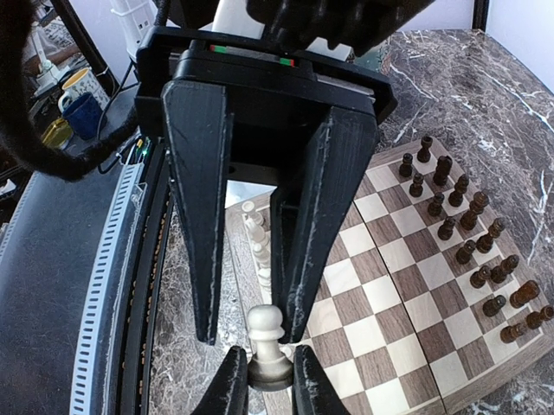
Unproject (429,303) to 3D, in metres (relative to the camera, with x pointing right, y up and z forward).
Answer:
(0.145, -0.085, 0.232)

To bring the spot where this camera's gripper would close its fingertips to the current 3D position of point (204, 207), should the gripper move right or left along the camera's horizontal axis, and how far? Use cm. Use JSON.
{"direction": "left", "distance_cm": 1.8}

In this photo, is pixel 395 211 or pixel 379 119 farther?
pixel 395 211

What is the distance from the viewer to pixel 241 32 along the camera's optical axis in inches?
4.15

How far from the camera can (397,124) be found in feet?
1.31

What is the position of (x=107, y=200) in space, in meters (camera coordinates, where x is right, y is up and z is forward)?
(-0.274, 0.014, 0.455)

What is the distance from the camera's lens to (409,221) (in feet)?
0.93

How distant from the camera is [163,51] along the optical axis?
9.2 cm

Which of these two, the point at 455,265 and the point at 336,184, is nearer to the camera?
the point at 336,184

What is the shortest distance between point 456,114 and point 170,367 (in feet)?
1.71

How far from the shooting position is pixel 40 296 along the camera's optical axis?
1.220 feet

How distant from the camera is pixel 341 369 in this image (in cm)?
22.1

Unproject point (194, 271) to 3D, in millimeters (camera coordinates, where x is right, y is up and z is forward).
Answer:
(-21, -18, 82)

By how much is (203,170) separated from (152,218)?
14.04 inches

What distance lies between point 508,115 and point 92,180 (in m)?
0.75

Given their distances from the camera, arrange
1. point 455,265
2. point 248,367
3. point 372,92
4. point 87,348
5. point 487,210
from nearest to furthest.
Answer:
point 248,367
point 372,92
point 455,265
point 487,210
point 87,348

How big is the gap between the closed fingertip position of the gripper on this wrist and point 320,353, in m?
0.16

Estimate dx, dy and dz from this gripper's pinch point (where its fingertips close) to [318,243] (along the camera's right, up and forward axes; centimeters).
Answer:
(1.5, 4.1, -0.3)

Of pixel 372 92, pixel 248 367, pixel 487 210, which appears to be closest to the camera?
pixel 248 367

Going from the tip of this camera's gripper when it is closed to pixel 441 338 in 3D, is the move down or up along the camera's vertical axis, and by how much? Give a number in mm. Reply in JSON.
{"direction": "down", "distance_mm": 61}

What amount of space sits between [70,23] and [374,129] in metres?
0.82

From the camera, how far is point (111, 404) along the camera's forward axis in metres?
0.26

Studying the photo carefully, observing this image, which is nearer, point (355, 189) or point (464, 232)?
point (355, 189)

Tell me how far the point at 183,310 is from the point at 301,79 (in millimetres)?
293

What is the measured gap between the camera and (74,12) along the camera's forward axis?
52.2 cm

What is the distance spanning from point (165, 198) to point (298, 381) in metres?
0.40

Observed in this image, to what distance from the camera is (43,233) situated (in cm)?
45.5
